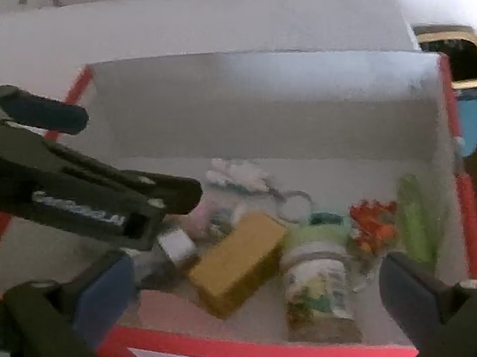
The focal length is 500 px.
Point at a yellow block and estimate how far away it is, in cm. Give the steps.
Pixel: (244, 259)
Endpoints: (202, 301), (280, 223)
Span in pixels = sqrt((280 - 202)^2 + (301 - 223)^2) = 110 px
True span: about 7.2 cm
Depth = focal length * true span / span in pixels = 500 * 7.2 / 110 = 32.7 cm
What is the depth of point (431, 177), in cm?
37.5
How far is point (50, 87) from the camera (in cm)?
56.5
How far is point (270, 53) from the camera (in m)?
0.355
